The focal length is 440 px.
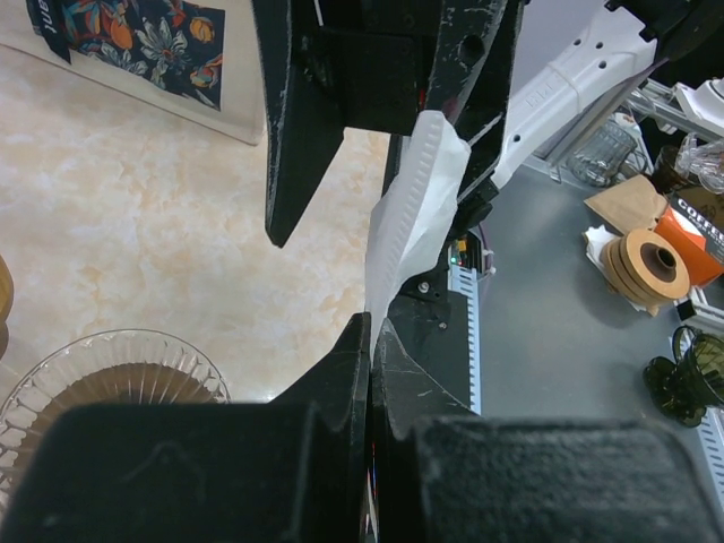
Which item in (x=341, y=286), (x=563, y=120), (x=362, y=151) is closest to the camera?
(x=563, y=120)

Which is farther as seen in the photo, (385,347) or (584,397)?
(584,397)

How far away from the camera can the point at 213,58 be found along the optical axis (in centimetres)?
49.9

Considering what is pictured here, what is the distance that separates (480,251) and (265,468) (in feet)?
2.030

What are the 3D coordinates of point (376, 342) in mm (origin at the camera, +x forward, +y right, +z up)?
(117, 2, -19)

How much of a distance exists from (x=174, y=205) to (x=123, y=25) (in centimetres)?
21.9

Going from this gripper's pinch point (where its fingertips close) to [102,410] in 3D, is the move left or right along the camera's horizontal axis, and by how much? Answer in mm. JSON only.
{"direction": "left", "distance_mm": 22}

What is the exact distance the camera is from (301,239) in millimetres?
535

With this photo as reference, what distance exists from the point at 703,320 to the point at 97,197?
866mm

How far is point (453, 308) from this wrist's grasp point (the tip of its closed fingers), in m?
0.418

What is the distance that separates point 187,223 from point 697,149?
35.61 inches

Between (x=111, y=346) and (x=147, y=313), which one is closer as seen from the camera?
(x=111, y=346)

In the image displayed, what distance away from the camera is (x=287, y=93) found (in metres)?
0.168

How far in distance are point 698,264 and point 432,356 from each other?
21.07 inches

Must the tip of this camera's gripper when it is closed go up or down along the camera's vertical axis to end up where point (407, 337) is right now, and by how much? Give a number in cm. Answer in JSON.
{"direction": "down", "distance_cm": 5.6}

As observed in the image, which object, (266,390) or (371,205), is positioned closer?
(266,390)

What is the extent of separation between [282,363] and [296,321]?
50 mm

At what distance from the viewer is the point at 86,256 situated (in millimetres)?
430

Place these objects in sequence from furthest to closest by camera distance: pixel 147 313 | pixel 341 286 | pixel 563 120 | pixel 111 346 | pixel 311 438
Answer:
1. pixel 341 286
2. pixel 563 120
3. pixel 147 313
4. pixel 111 346
5. pixel 311 438

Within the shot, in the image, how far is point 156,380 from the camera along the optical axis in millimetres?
253

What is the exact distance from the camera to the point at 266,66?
0.168 metres

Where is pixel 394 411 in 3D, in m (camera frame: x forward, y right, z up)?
(0.073, 0.004, -0.023)

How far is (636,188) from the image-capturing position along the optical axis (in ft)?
2.535

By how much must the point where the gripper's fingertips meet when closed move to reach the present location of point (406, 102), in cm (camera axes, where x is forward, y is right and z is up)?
(4.9, 1.6, 9.5)

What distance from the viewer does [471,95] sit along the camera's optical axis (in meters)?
0.176

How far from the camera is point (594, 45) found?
1.400ft

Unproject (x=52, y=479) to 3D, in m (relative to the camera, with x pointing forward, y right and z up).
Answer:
(0.031, -0.022, -0.015)
